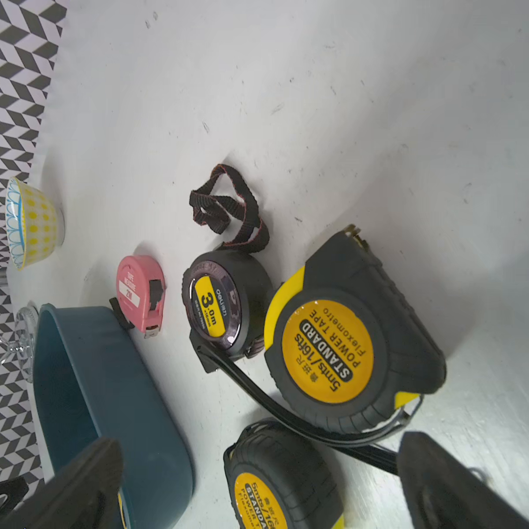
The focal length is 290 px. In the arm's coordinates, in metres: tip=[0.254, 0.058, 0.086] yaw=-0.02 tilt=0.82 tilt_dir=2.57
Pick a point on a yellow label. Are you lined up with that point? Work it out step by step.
Yellow label: pixel (329, 353)
Going straight down, the gripper lands at: (314, 397)
Offset right in the picture ≈ 0.006 m
Offset up in the picture ≈ 0.018 m
Picture right, in the arm's axes = (cos(yaw), sin(yaw)) = (cos(-0.02), sin(-0.02)) = (1.000, -0.020)
Picture up, in the arm's axes = (-sin(yaw), cos(yaw)) = (0.020, 1.000)
Move = offset right × picture right + offset up × picture up = 0.006 × (1.000, -0.020) + 0.018 × (0.020, 1.000) = (0.006, 0.018) m
New position = tip + move = (0.254, 0.058) + (0.006, 0.018) = (0.260, 0.076) m
Length of the move = √(0.006² + 0.018²) = 0.019 m
Lined up (within 0.02 m)? 0.019 < 0.02, so yes
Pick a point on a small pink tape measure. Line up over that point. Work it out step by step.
Small pink tape measure: pixel (140, 281)
Going straight down, the gripper lands at: (314, 397)
Offset right in the picture ≈ -0.169 m
Offset up in the picture ≈ 0.033 m
Picture right, in the arm's axes = (cos(yaw), sin(yaw)) = (cos(-0.02), sin(-0.02)) = (1.000, -0.020)
Picture up, in the arm's axes = (-sin(yaw), cos(yaw)) = (0.020, 1.000)
Move = offset right × picture right + offset up × picture up = -0.169 × (1.000, -0.020) + 0.033 × (0.020, 1.000) = (-0.168, 0.036) m
New position = tip + move = (0.254, 0.058) + (-0.168, 0.036) = (0.086, 0.094) m
Length of the move = √((-0.168)² + 0.036²) = 0.172 m
Lined up already (within 0.02 m)? 0.172 ≥ 0.02, so no
